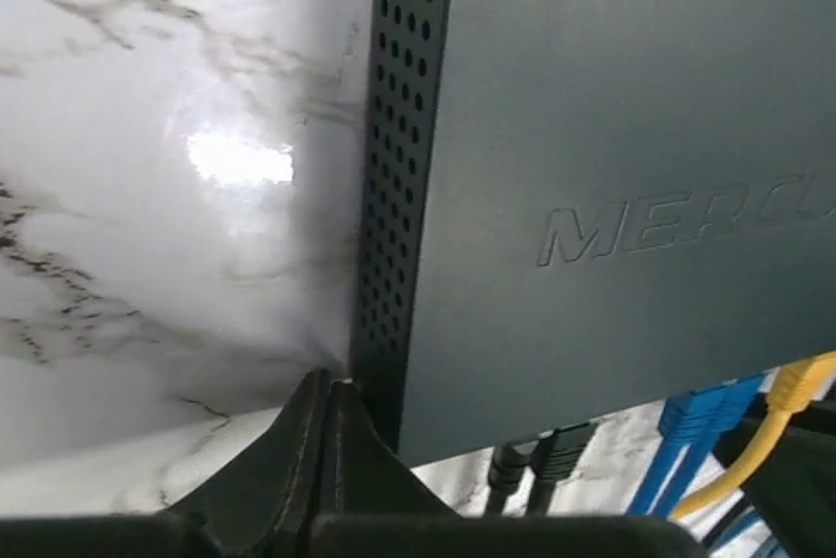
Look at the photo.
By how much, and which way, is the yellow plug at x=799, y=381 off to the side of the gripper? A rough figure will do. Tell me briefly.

Roughly 0.14 m to the right.

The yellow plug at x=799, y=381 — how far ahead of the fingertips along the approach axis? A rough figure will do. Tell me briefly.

Something like 0.03 m.

